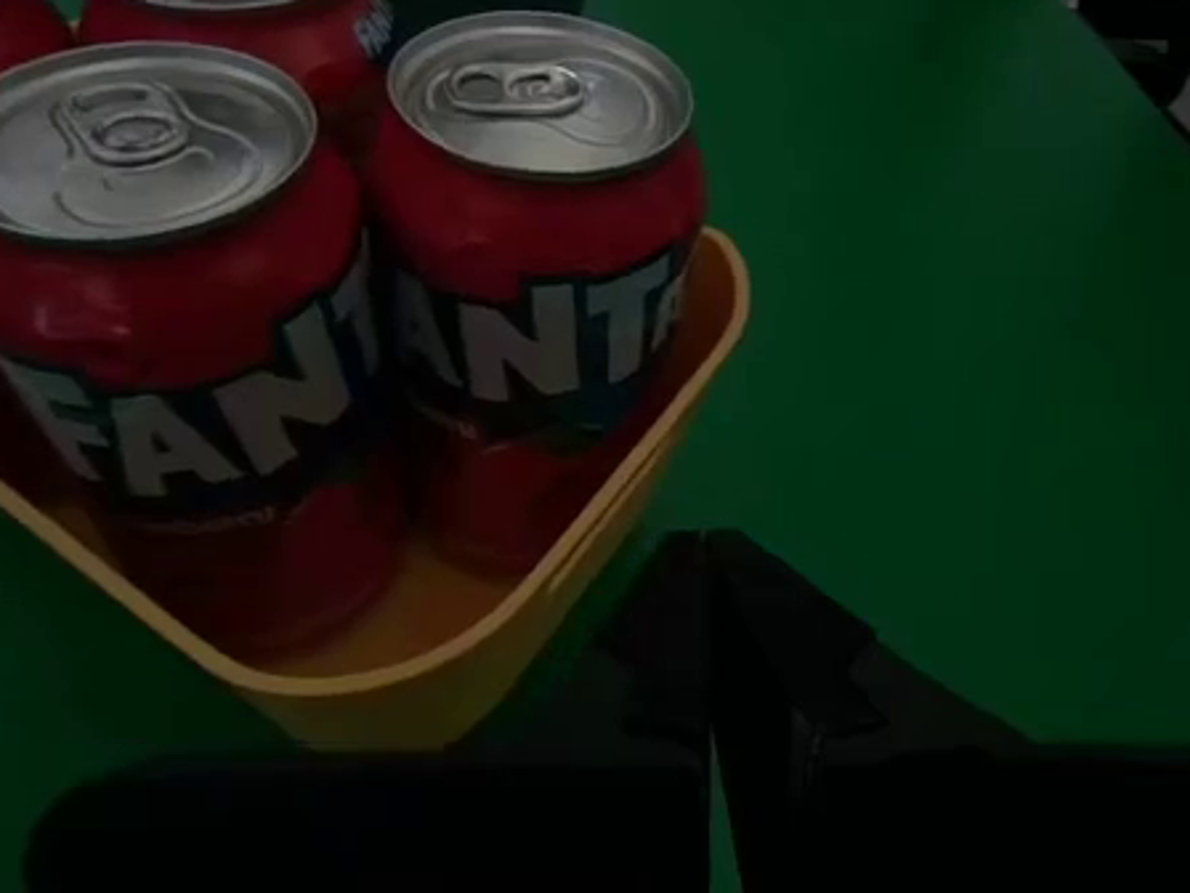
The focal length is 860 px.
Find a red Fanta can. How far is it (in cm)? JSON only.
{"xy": [150, 237], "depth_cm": 11.8}
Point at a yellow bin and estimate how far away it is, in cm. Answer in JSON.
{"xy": [410, 676], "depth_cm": 13.0}
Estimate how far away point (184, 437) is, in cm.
13.9
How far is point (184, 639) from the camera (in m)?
0.127
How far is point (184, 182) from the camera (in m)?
0.128
